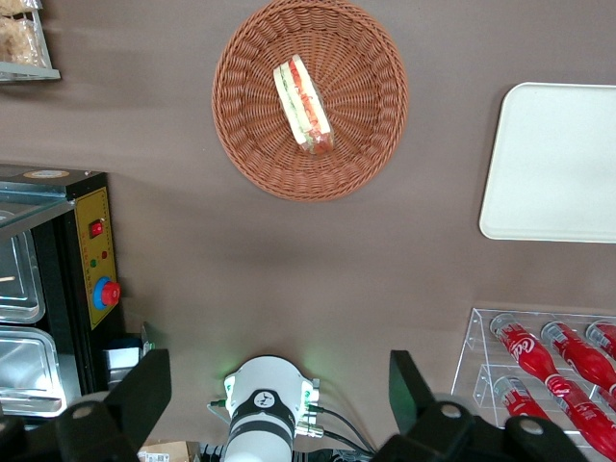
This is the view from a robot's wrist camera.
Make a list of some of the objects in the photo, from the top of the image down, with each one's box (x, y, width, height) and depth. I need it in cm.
- brown wicker basket: [213, 0, 195, 201], 57.4 cm
- gray metal rack: [0, 11, 61, 72], 53.4 cm
- wrapped sandwich: [273, 55, 61, 99], 49.8 cm
- white rectangular tray: [479, 83, 137, 160], 64.1 cm
- black yellow oven: [0, 165, 124, 259], 58.0 cm
- silver metal tray: [0, 231, 45, 93], 60.5 cm
- clear plastic bin: [451, 309, 165, 153], 77.8 cm
- red soda bottle: [490, 314, 79, 83], 63.5 cm
- red soda bottle: [541, 321, 75, 75], 63.2 cm
- silver metal tray: [0, 327, 66, 91], 67.1 cm
- red soda bottle: [493, 376, 57, 44], 65.9 cm
- red soda bottle: [555, 381, 61, 81], 52.5 cm

